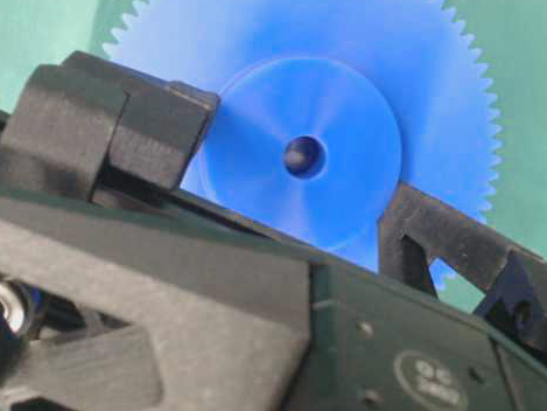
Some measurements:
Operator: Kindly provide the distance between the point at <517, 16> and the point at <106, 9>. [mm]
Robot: 150 mm
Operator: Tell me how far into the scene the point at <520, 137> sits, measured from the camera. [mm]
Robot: 277 mm
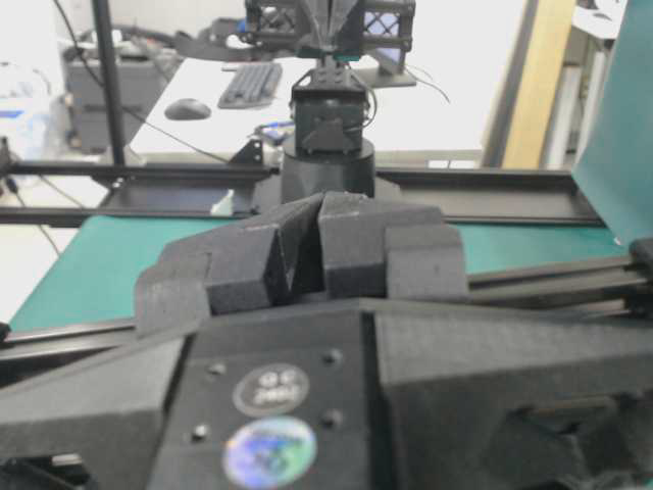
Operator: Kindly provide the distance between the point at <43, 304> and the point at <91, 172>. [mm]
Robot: 284 mm
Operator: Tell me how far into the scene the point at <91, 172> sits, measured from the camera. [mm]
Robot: 822 mm
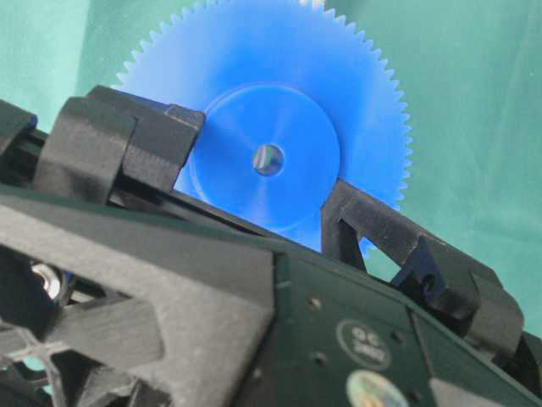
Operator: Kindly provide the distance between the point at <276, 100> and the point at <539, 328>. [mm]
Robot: 218 mm
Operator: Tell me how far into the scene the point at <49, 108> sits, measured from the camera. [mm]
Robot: 278 mm
